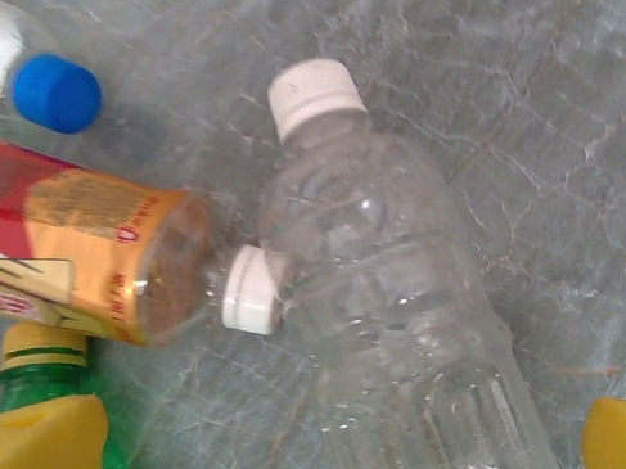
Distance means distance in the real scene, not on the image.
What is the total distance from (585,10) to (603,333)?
4.69 inches

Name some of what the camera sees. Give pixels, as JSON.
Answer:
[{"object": "clear white-capped bottle", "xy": [404, 355]}]

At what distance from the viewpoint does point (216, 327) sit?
206 mm

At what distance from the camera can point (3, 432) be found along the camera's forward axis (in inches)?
3.10

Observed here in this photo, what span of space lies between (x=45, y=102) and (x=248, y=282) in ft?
0.380

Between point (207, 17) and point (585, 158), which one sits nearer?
point (585, 158)

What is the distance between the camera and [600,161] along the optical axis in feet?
0.559

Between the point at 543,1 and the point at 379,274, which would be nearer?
the point at 379,274

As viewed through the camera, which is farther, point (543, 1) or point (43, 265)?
point (543, 1)

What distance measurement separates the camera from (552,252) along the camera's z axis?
17.0cm

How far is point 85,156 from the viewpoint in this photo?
0.244 metres

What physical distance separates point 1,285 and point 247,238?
0.282ft

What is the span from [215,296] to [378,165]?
0.074 meters

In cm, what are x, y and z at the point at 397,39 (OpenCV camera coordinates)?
(3.5, -8.0, 20.3)

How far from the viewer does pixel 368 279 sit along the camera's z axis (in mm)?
131

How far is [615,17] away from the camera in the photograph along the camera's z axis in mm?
177

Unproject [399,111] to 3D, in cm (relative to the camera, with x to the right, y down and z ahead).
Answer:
(3.4, -4.9, 19.8)

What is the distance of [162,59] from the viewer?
0.787ft
